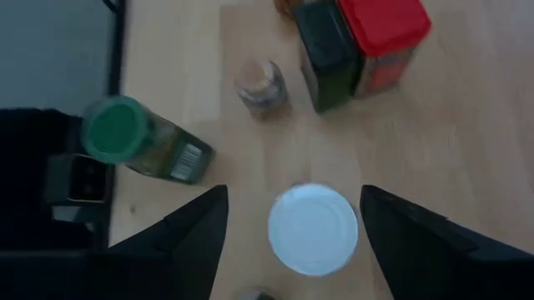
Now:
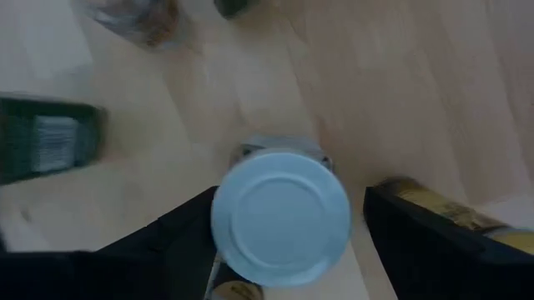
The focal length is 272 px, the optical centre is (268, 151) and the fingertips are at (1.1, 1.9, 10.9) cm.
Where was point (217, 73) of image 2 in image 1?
[300, 146]
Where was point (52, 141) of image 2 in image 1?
[187, 160]
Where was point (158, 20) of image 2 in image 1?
[275, 105]
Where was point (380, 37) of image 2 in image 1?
[431, 151]
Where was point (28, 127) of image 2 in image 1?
[183, 146]
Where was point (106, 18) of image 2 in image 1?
[246, 96]
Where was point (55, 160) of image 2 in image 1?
[182, 173]
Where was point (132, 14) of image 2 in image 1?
[261, 98]
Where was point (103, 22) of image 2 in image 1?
[243, 97]
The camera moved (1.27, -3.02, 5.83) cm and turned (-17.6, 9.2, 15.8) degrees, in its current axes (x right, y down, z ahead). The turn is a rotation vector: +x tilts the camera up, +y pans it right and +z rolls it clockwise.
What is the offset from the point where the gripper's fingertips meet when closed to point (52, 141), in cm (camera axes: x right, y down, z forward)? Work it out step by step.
In image 1: (187, 160)
Lens distortion: small
Corrected for the turn = (187, 160) rotated by (17.6, -9.2, -15.8) degrees = (128, 104)
Shift in x = 128 − 52 = 76 px
Pixels from centre = 128 − 268 = -140 px
Depth = (focal length × move right − pixels from centre × move ahead) ÷ shift = (272 × 1.27 − (-140) × 5.83) ÷ 76 = (345.44 − (-816.2)) ÷ 76 = 1161.64 ÷ 76 = 15.3 cm
Right of the camera ≈ -12.3 cm
Down from the camera ≈ -0.6 cm
From the fingertips = (right, down, depth) − fingertips = (-12.3, -0.6, 15.3) − (1.1, 1.9, 10.9) = (-13.4, -2.5, 4.4) cm
Between the fingers? no
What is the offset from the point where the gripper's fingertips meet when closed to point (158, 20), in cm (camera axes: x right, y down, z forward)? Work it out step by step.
In image 1: (275, 105)
Lens distortion: small
Corrected for the turn = (275, 105) rotated by (17.6, -9.2, -15.8) degrees = (203, 17)
Shift in x = 203 − 158 = 45 px
Pixels from centre = 203 − 268 = -65 px
Depth = (focal length × move right − pixels from centre × move ahead) ÷ shift = (272 × 1.27 − (-65) × 5.83) ÷ 45 = (345.44 − (-378.95)) ÷ 45 = 724.39 ÷ 45 = 16.1 cm
Right of the camera ≈ -6.6 cm
Down from the camera ≈ -7.9 cm
From the fingertips = (right, down, depth) − fingertips = (-6.6, -7.9, 16.1) − (1.1, 1.9, 10.9) = (-7.7, -9.8, 5.2) cm
Between the fingers? no
